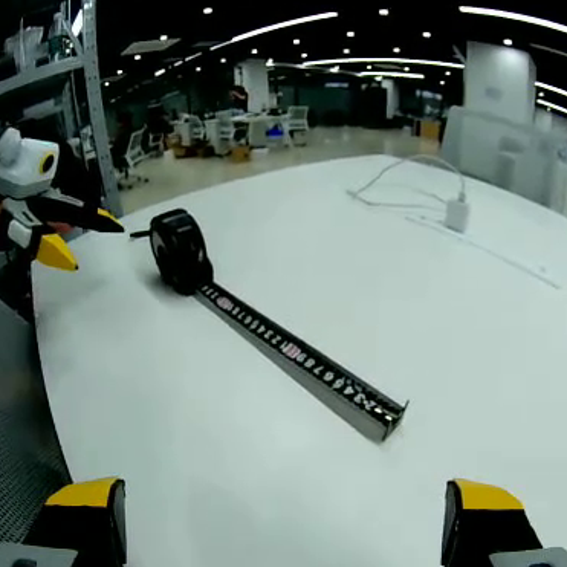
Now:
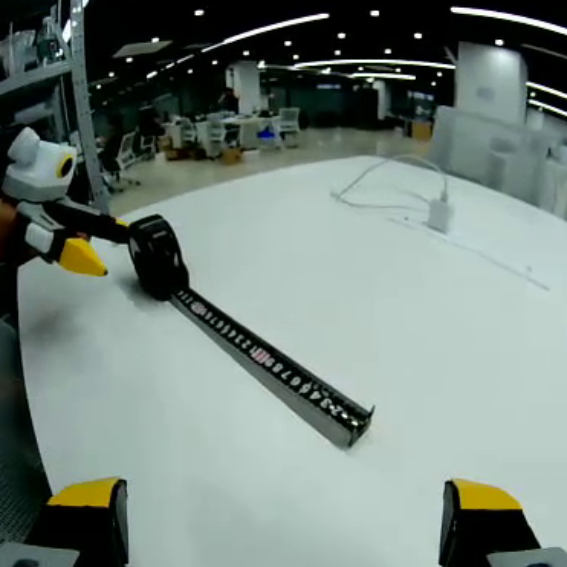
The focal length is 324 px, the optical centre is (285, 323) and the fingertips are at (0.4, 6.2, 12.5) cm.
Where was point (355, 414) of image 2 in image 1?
[389, 408]
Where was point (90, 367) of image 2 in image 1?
[109, 361]
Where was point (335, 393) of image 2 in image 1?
[368, 388]
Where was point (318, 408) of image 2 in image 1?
[352, 403]
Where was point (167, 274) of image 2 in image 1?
[191, 269]
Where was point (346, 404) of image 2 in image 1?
[379, 399]
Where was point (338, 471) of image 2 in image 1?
[362, 467]
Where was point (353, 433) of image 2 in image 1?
[388, 427]
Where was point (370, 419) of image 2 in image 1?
[403, 414]
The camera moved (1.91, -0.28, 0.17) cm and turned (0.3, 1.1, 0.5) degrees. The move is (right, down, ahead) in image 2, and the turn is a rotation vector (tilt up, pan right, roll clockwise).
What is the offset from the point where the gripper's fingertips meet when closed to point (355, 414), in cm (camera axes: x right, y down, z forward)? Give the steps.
Match in image 1: (389, 408)
Lens distortion: too large to triangulate
Depth ≈ 20.7 cm
Right of the camera ≈ 4.7 cm
Down from the camera ≈ 6.1 cm
Offset = (right, down, depth) - fingertips = (4.7, 6.1, 20.7) - (0.4, 6.2, 12.5) = (4.3, -0.1, 8.2) cm
Between the fingers? no
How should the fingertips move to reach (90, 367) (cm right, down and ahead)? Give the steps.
Match in image 1: (109, 361)
Lens distortion: too large to triangulate
Depth ≈ 25.6 cm
Right of the camera ≈ -17.7 cm
Down from the camera ≈ 4.0 cm
Offset = (right, down, depth) - fingertips = (-17.7, 4.0, 25.6) - (0.4, 6.2, 12.5) = (-18.1, -2.2, 13.1) cm
Between the fingers? no
